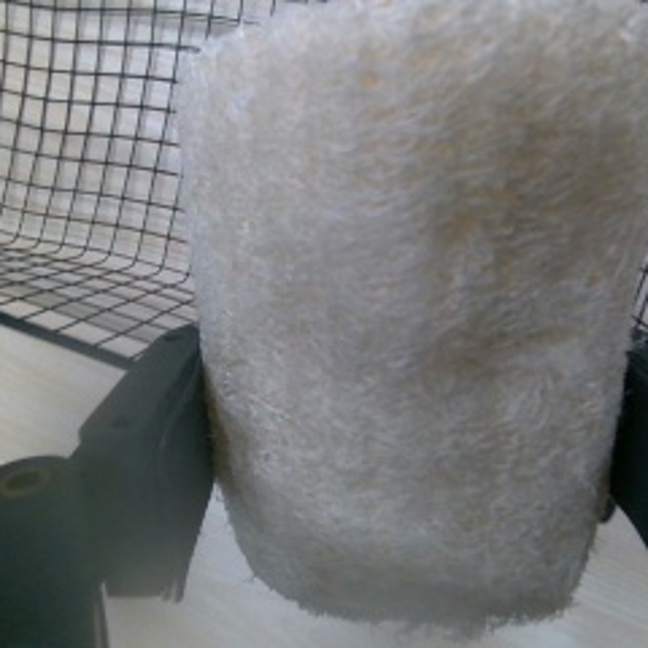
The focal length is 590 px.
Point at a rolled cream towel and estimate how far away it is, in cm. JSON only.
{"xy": [414, 311], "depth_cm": 6.3}
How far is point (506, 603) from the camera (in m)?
0.080
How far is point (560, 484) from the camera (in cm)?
7.3
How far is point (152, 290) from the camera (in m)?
0.257
